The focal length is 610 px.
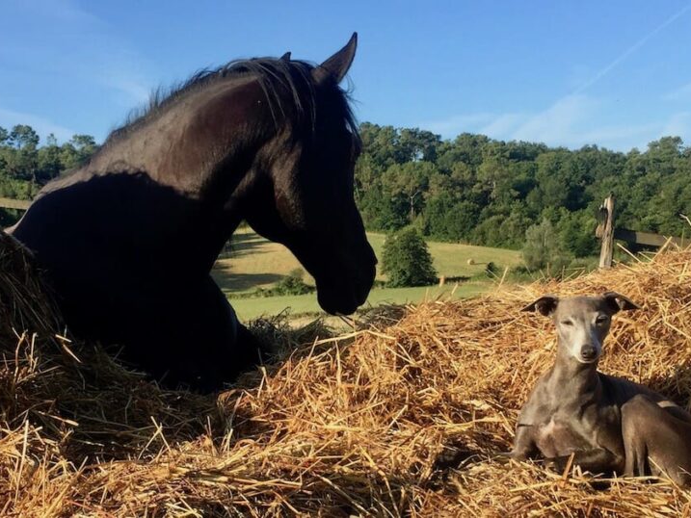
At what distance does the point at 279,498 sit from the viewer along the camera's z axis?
1.59 meters

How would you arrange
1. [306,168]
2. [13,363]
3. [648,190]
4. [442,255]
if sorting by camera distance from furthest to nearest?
[648,190] > [442,255] > [306,168] > [13,363]

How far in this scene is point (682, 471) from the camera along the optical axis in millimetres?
2274

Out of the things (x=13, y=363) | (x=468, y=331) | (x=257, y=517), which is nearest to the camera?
(x=257, y=517)

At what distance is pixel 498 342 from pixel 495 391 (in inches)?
16.5

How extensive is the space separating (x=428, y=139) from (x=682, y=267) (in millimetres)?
32267

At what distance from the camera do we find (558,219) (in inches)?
810

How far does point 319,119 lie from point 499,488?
1561 mm

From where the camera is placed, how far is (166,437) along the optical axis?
2.15m

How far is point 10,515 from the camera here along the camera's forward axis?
1.53 meters

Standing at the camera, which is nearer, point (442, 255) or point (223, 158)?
point (223, 158)

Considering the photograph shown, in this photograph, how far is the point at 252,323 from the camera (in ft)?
13.2

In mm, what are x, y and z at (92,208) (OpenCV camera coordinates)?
(-1086, -217, 2675)

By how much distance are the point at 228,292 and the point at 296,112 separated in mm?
11596

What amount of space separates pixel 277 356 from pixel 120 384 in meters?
0.93

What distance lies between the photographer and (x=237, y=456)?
5.83ft

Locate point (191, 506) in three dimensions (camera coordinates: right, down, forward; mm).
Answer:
(-366, 590, 1473)

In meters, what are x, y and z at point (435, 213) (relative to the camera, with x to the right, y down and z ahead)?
(3.39, -1.73, 22.96)

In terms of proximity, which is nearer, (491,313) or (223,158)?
(223,158)

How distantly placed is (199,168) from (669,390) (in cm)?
250

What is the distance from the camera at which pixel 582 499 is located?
75.7 inches

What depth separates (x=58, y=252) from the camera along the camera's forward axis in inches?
103

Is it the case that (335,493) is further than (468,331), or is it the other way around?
(468,331)
